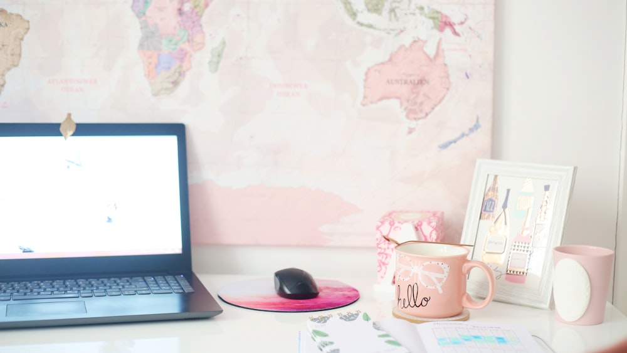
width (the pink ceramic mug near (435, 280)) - 0.13 m
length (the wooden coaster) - 0.10 m
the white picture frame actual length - 0.20 m
